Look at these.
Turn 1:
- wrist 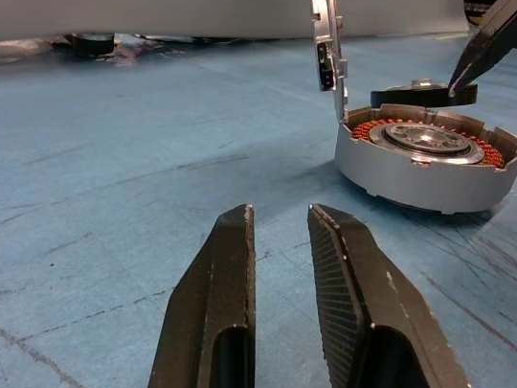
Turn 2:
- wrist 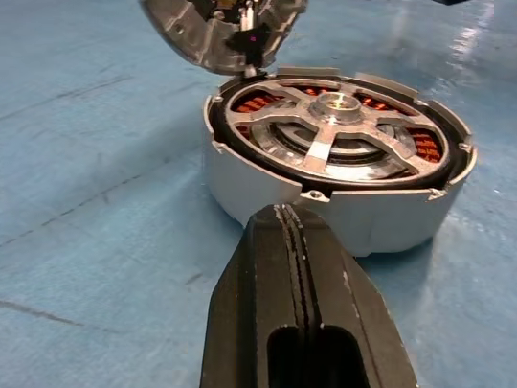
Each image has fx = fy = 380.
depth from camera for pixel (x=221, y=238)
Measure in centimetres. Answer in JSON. {"result_cm": 13.5}
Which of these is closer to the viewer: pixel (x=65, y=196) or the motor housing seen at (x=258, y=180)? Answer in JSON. {"result": "motor housing seen at (x=258, y=180)"}
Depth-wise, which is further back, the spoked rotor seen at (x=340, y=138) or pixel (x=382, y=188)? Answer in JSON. {"result": "spoked rotor seen at (x=340, y=138)"}
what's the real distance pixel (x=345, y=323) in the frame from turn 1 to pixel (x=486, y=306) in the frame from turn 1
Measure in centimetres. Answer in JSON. {"result_cm": 10.6}
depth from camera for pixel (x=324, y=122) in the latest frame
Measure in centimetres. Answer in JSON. {"result_cm": 14.0}
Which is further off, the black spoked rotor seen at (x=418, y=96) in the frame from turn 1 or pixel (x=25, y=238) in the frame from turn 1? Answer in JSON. {"result": "black spoked rotor seen at (x=418, y=96) in the frame from turn 1"}
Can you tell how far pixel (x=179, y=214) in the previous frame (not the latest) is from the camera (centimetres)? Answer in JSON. {"result_cm": 18.0}
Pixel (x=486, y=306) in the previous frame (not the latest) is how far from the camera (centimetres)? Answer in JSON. {"result_cm": 14.4}
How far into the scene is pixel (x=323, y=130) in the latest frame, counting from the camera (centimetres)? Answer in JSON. {"result_cm": 13.7}
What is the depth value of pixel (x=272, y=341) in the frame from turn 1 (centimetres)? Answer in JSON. {"result_cm": 12.0}
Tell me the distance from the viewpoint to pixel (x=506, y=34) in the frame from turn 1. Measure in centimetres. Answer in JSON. {"result_cm": 18.4}
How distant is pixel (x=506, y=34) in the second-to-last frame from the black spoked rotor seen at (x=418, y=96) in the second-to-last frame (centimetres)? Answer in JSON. {"result_cm": 11.5}
